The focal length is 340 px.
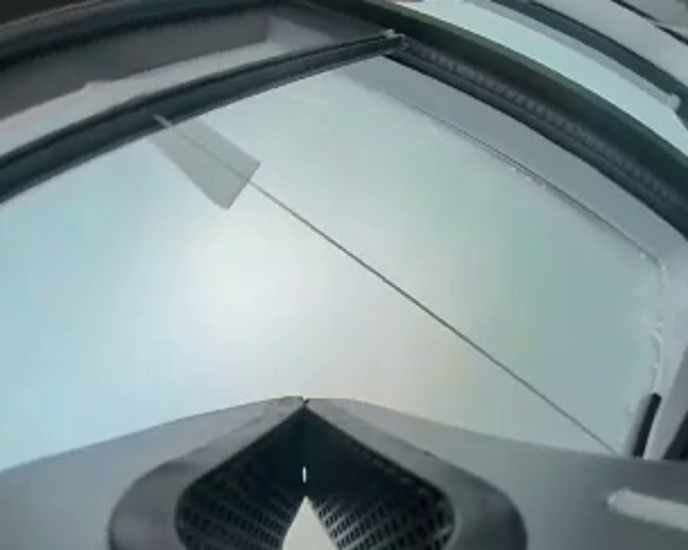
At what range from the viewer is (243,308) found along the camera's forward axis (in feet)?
0.72

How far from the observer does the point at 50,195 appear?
0.751 ft

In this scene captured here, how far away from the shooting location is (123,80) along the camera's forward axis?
0.35m

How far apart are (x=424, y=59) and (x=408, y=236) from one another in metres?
0.31

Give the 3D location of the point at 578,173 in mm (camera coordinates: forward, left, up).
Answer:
(395, -307, 123)

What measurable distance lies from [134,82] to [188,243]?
1.006ft

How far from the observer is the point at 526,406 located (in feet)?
0.74

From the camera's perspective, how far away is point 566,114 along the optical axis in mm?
386

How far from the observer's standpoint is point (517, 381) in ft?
0.77

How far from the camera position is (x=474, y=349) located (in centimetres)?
24.4

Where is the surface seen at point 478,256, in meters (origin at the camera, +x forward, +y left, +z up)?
(0.302, -0.121, 0.015)

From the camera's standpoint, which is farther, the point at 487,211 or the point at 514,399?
the point at 487,211

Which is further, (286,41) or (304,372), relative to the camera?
(286,41)

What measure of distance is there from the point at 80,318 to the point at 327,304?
0.17 metres

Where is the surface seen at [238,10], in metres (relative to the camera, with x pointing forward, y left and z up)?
(0.428, 0.158, 0.420)

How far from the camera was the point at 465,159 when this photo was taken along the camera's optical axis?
40.4cm

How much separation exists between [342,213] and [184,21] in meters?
0.38

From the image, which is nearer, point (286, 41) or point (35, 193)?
point (35, 193)

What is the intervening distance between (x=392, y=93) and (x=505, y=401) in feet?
1.45

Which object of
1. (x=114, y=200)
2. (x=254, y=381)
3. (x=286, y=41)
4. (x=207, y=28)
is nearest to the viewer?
(x=254, y=381)

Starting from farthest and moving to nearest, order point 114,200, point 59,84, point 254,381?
point 59,84, point 114,200, point 254,381

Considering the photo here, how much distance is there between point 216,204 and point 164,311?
10.5 cm

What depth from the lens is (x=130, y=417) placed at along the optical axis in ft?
0.54
